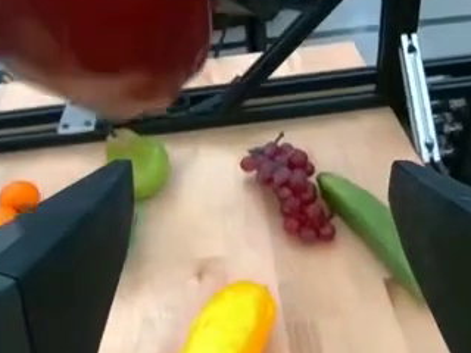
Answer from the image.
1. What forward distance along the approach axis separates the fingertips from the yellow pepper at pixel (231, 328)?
About 18.2 cm.
